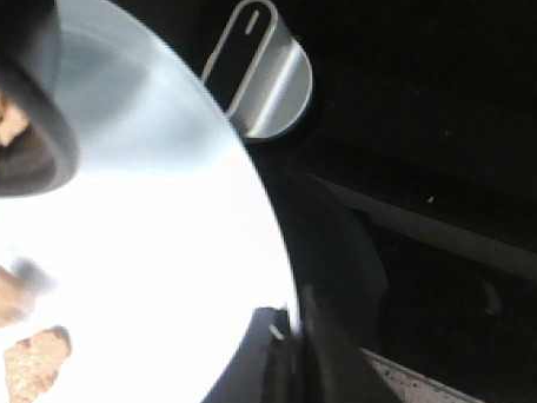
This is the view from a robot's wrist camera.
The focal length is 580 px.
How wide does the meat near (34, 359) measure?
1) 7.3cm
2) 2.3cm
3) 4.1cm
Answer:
2)
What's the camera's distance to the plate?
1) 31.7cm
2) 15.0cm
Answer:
2)
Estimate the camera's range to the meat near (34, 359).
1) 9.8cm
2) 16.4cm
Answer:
2)
